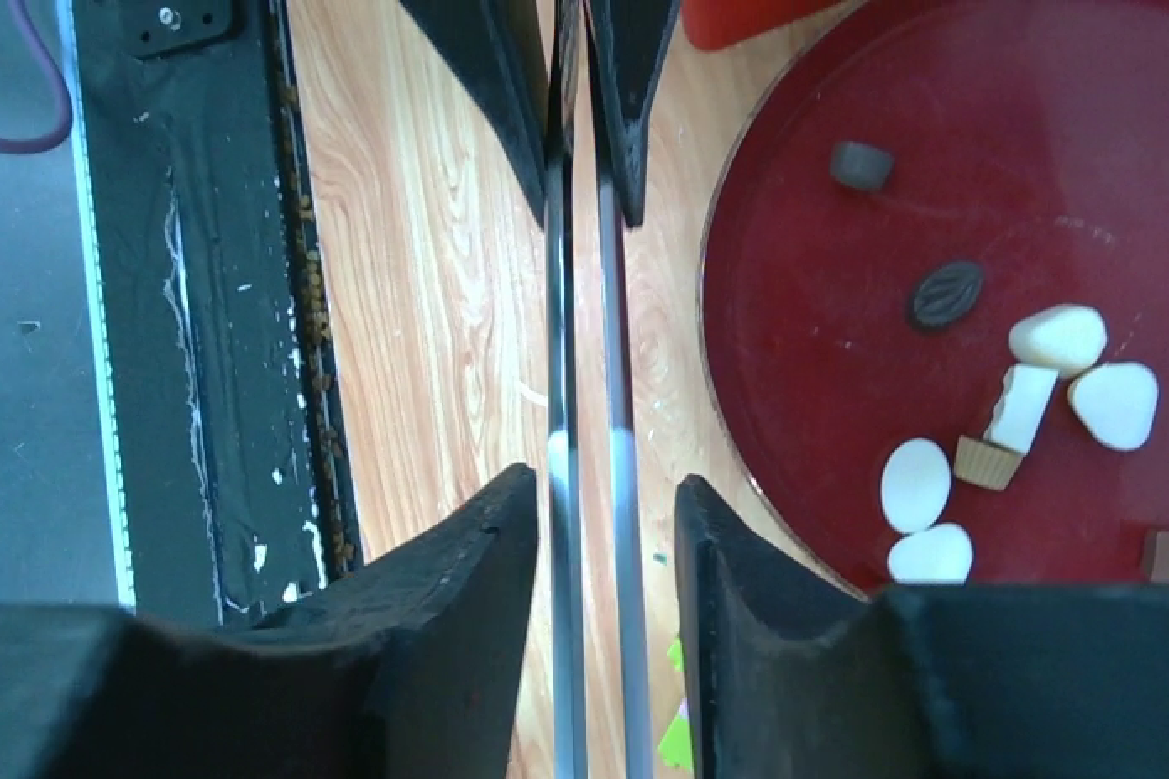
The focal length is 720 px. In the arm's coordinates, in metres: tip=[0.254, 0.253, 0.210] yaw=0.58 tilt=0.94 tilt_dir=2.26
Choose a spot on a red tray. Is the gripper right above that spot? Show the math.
Red tray: pixel (1117, 135)
Spot straight below the gripper: (607, 484)
Gap right in the image ≈ 0.186 m
Gap up in the image ≈ 0.139 m
Image right, in the arm's axes = (cos(yaw), sin(yaw)) = (cos(0.58), sin(0.58)) = (0.836, 0.548)
Image up, in the arm's axes = (-sin(yaw), cos(yaw)) = (-0.548, 0.836)
Move = gap right * image right + gap up * image up = 0.186 * (0.836, 0.548) + 0.139 * (-0.548, 0.836) = (0.079, 0.218) m
Target = tip + move = (0.254, 0.253) + (0.079, 0.218) = (0.333, 0.471) m
Length of the move = sqrt(0.079^2 + 0.218^2) = 0.232 m
Lined up (within 0.02 m)? 0.232 >= 0.02, so no
